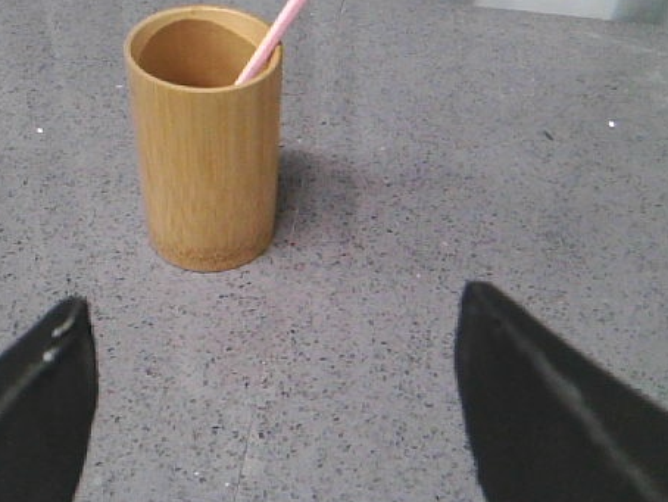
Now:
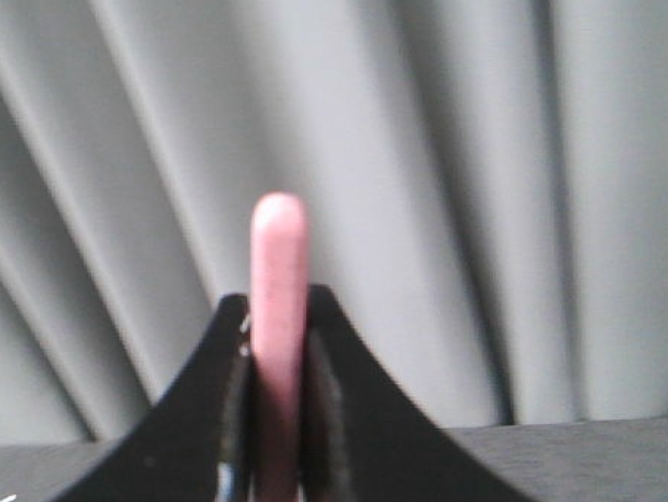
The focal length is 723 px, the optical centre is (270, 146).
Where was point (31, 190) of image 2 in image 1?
out of view
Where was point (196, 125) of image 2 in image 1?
out of view
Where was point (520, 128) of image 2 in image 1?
out of view
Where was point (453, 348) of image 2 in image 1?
out of view
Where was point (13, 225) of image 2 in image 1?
out of view
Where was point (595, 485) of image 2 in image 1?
[348, 18]
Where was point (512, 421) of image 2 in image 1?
out of view
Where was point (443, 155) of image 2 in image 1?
out of view
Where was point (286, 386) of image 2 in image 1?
moved
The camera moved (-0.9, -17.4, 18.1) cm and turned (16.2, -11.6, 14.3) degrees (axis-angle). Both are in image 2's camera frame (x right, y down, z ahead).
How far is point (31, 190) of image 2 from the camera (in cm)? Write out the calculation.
Match in image 1: out of view, so can't triangulate
Depth by eye ≈ 54.8 cm
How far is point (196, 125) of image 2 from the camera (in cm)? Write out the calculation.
Match in image 1: out of view, so can't triangulate
Depth by eye ≈ 47.0 cm
